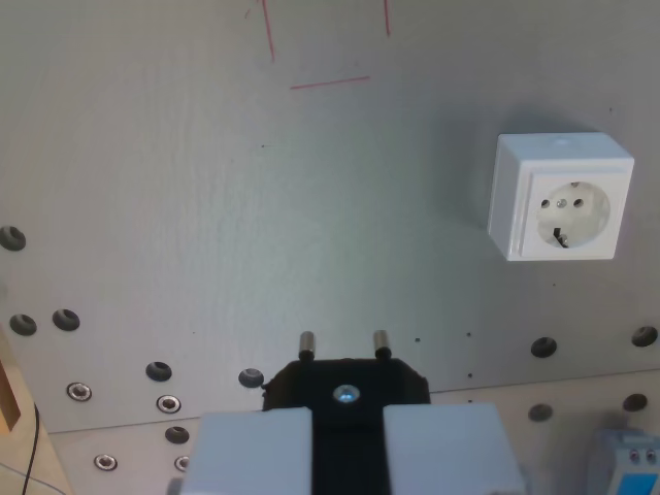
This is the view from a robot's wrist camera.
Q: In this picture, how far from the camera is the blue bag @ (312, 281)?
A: I can't tell, because I don't see any blue bag.
Q: What's the depth of the white socket @ (560, 196) in this frame?
A: Approx. 35.5 cm
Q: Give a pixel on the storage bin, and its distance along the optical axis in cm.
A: This image doesn't seem to have a storage bin in it.
